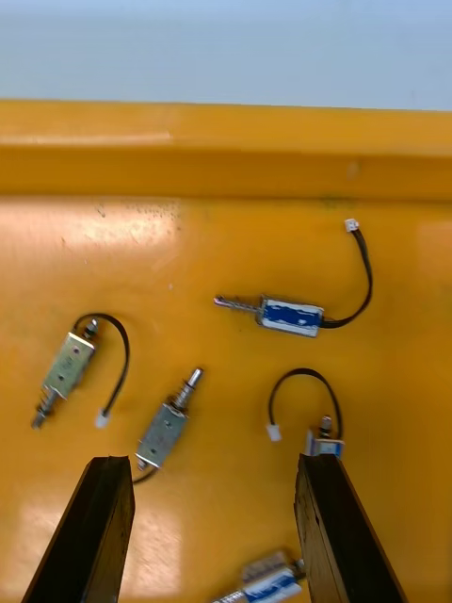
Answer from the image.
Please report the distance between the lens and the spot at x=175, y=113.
Approx. 12.0 cm.
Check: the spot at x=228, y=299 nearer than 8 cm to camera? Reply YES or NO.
NO.
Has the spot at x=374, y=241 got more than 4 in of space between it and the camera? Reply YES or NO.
YES.
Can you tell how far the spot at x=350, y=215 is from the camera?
Approx. 19.1 cm.
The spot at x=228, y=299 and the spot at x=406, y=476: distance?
Approx. 13.9 cm.
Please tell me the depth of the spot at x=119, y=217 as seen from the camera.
Approx. 18.7 cm.
